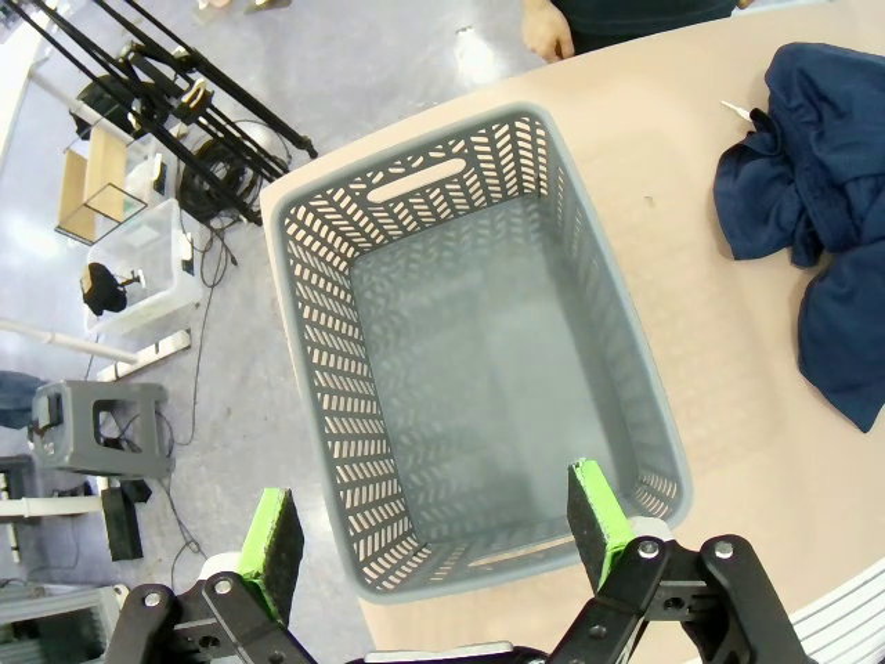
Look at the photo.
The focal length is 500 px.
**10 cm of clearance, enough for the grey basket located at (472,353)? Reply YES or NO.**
NO

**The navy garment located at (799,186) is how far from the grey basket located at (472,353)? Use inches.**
13.3 in

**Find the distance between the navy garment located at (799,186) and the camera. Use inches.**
13.7 in

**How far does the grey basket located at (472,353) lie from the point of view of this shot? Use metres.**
0.432 m

